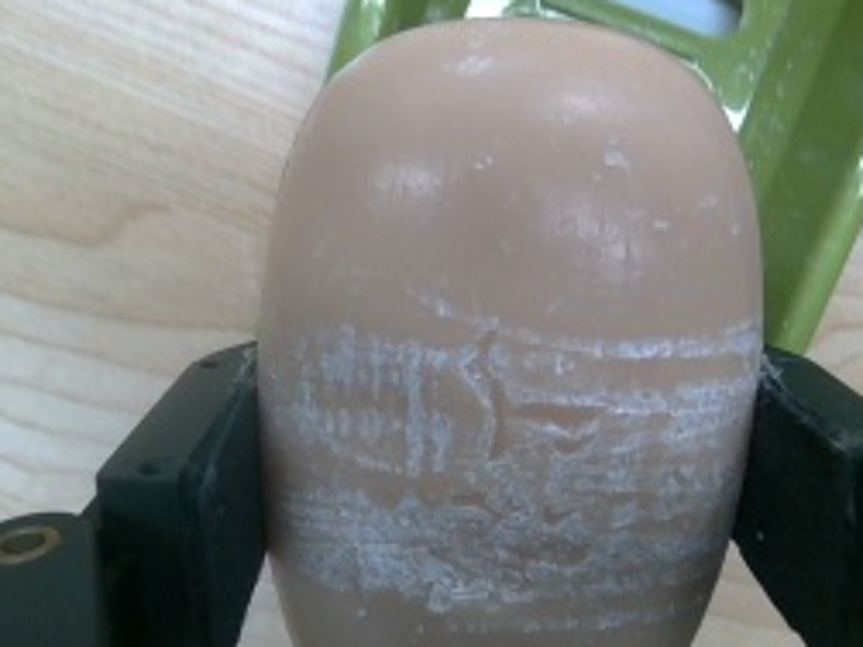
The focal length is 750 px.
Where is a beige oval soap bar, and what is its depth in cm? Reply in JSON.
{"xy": [510, 318], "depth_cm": 6.8}
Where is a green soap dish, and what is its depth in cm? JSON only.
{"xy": [809, 36], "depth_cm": 14.4}
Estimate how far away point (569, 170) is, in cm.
6.7
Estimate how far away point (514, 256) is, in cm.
6.7
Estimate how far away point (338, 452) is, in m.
0.07
